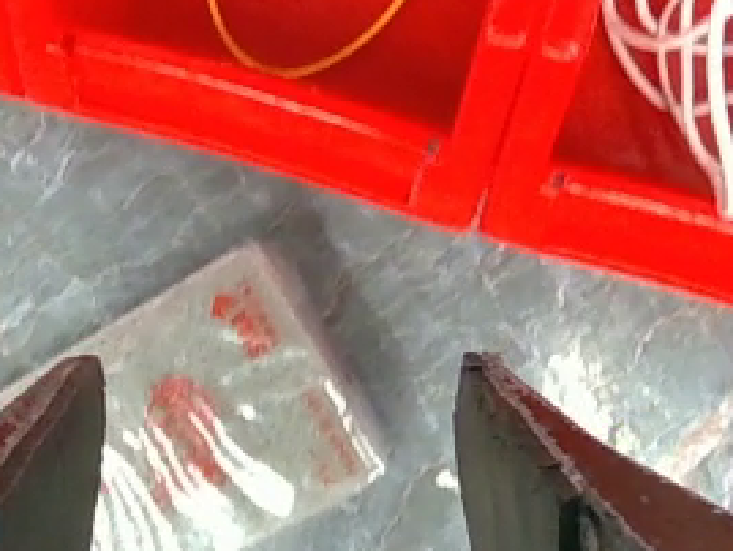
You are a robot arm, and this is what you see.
What's the camera depth reading for the small wrapped card pack at [203, 443]?
A. 274 mm
B. 184 mm
C. 408 mm
Answer:
A.
How far does the red bin at [243, 105] lie from the point of view of this shot?
A. 537 mm
B. 253 mm
Answer:
B.
Do you think the surface at [58, 353] or the surface at [652, 208] is closer to the camera?
A. the surface at [652, 208]
B. the surface at [58, 353]
Answer:
A.
Which has the larger depth value, the surface at [557, 440] or the surface at [674, 39]?
A. the surface at [674, 39]
B. the surface at [557, 440]
Answer:
A.
What is the true 3D distance from the red bin at [243, 105] to the surface at [674, 39]?
A. 98 mm
B. 155 mm
C. 62 mm
Answer:
A.
At what distance from the camera does the surface at [173, 538] appear?
A. 176 mm
B. 112 mm
C. 276 mm
Answer:
C.
Estimate the distance from the camera to the surface at [393, 61].
A. 288 mm
B. 616 mm
Answer:
A.
